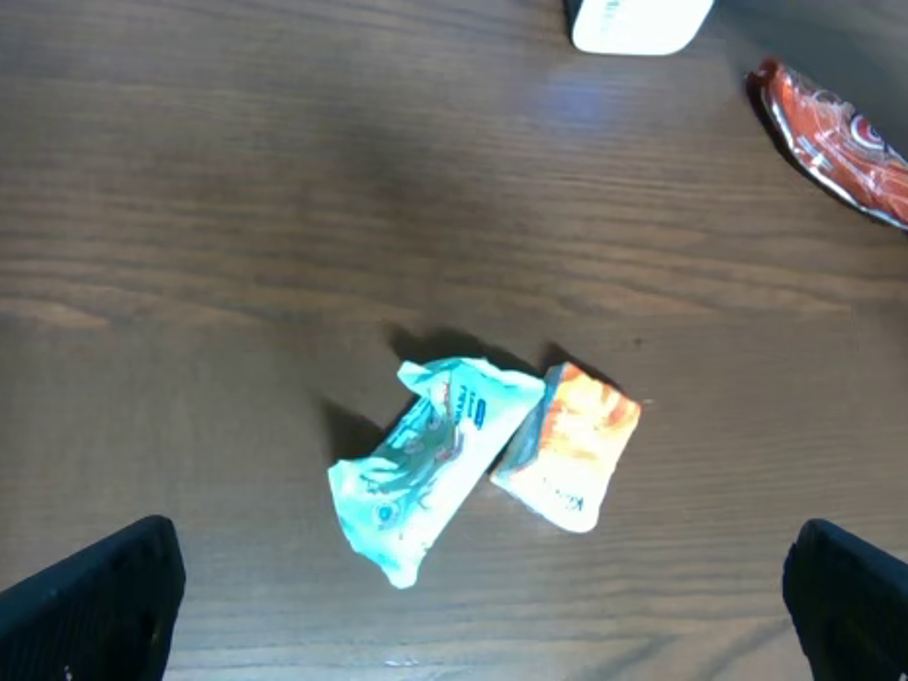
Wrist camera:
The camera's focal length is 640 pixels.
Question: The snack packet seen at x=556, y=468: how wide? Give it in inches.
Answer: Approx. 2.0 in.

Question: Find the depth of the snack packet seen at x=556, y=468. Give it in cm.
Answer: Approx. 31.7 cm.

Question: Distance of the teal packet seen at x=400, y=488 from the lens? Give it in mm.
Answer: Approx. 295 mm.

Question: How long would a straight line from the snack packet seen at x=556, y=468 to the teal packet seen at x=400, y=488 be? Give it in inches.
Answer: Approx. 3.1 in.

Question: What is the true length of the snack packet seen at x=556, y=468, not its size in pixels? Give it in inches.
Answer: Approx. 2.9 in.

